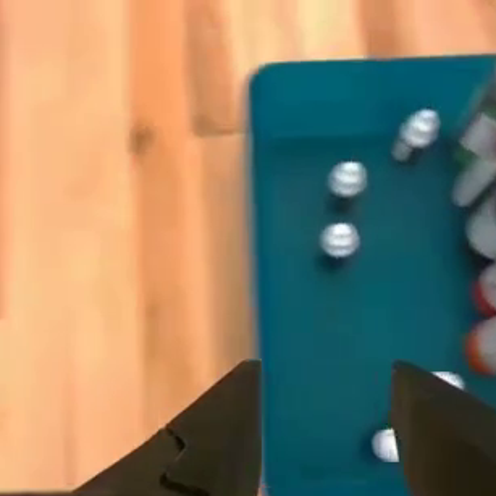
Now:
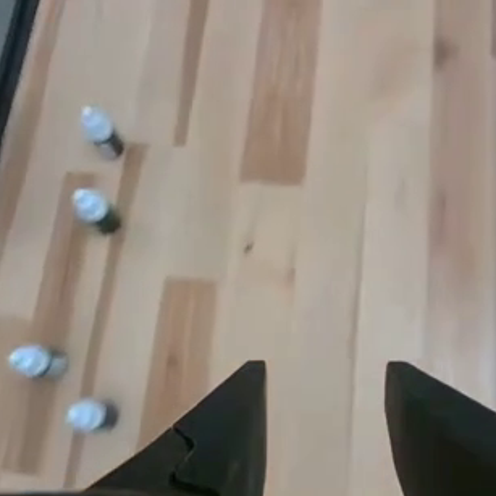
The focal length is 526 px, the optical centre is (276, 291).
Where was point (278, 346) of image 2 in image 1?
out of view
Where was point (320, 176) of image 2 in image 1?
[22, 304]
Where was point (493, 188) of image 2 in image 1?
[204, 283]
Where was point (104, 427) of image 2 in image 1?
out of view
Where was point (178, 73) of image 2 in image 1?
out of view
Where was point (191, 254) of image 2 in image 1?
out of view
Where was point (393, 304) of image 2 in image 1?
[112, 433]
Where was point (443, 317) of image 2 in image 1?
hidden
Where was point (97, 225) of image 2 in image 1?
out of view
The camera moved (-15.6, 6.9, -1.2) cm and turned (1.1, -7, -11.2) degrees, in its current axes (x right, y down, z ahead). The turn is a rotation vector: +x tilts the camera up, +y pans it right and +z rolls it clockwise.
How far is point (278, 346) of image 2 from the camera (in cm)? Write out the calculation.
Same point in image 1: out of view, so can't triangulate
Depth by eye: about 34.6 cm
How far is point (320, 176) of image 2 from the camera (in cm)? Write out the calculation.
Same point in image 1: (22, 304)
Lens distortion: small
Corrected for the turn = (22, 304) rotated by (-1.1, 7, 11.2) degrees = (98, 272)
Parallax in x = 98 - 320 = -222 px
Pixels from centre = 98 - 276 = -178 px
Depth = (focal length * move right - pixels from centre * move ahead) / parallax = (526 * (-15.6) - (-178) * (-1.2)) / (-222) = (-8205.6 - 213.6) / (-222) = -8419.2 / (-222) = 37.9 cm
